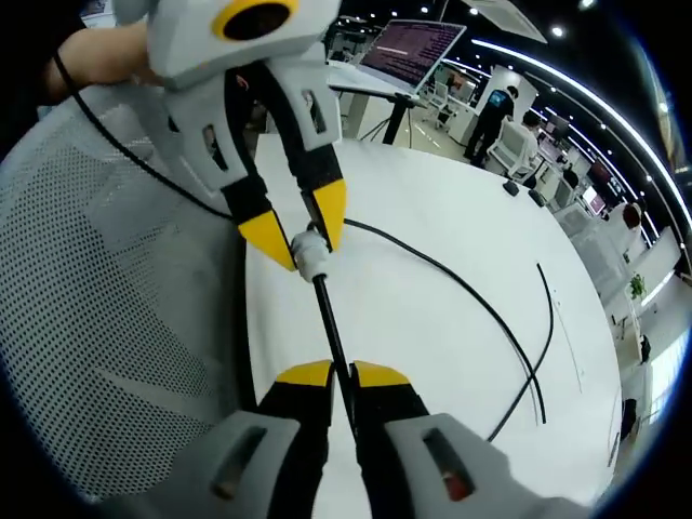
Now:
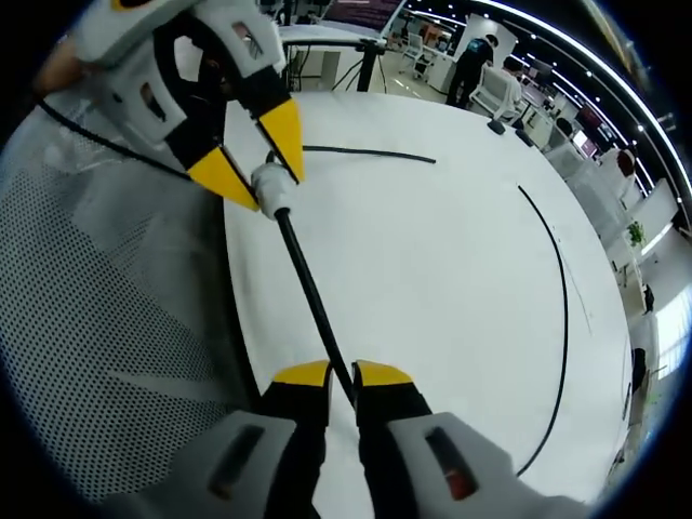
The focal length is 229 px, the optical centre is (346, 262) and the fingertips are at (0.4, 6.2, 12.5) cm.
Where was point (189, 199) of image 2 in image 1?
[204, 217]
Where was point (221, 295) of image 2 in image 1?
[231, 322]
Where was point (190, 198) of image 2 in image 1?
[205, 216]
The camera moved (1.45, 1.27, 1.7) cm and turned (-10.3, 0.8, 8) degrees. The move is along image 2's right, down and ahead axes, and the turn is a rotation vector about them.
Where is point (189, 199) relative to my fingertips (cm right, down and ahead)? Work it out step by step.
Same point in image 1: (204, 217)
Lens distortion: too large to triangulate
Depth by eye ~ 21.4 cm
Right of the camera ~ -18.3 cm
Down from the camera ~ -7.3 cm
Offset = (right, down, depth) - fingertips = (-18.3, -7.3, 21.4) - (0.4, 6.2, 12.5) = (-18.7, -13.5, 8.9) cm
If I closed now, would that point be between the fingertips? no
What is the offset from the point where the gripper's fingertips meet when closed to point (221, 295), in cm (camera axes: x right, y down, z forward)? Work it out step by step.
Same point in image 1: (231, 322)
Lens distortion: too large to triangulate
Depth by eye ~ 19.4 cm
Right of the camera ~ -12.0 cm
Down from the camera ~ 3.2 cm
Offset = (right, down, depth) - fingertips = (-12.0, 3.2, 19.4) - (0.4, 6.2, 12.5) = (-12.4, -3.0, 6.9) cm
If I closed now, would that point be between the fingertips? no
